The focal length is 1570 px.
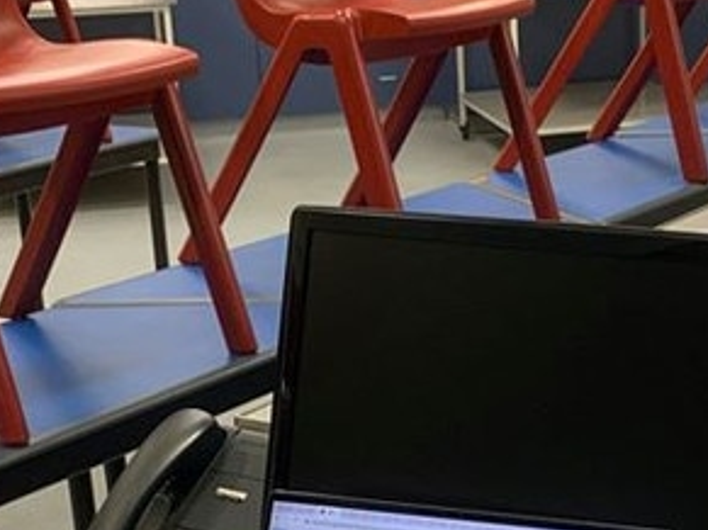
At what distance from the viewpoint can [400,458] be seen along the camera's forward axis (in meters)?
1.15

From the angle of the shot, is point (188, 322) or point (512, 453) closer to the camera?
point (512, 453)

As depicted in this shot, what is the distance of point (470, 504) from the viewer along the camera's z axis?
1109 millimetres

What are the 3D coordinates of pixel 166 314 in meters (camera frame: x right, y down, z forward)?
(-0.31, 0.08, 2.64)

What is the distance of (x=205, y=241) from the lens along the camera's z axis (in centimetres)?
244

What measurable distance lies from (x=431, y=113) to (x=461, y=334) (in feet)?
18.0

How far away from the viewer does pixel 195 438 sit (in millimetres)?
1323

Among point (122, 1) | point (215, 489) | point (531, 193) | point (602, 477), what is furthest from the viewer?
point (122, 1)

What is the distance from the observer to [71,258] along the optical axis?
15.3 feet

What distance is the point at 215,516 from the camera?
4.23 ft

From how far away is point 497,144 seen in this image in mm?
5917

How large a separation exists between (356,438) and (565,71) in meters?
2.74

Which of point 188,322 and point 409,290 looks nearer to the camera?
point 409,290

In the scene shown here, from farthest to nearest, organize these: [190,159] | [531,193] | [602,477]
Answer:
[531,193] → [190,159] → [602,477]

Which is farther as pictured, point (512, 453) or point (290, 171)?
point (290, 171)

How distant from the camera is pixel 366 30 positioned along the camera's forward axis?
2.74 metres

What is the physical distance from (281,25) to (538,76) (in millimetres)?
3797

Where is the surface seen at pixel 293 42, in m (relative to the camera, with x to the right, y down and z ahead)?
(-0.10, -0.39, 2.76)

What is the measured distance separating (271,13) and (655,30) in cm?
101

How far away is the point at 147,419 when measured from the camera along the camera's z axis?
7.33ft

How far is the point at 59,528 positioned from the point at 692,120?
1.58 meters

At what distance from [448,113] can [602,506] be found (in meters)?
5.51

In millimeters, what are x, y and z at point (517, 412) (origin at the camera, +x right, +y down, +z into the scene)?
(116, 105, 1112)
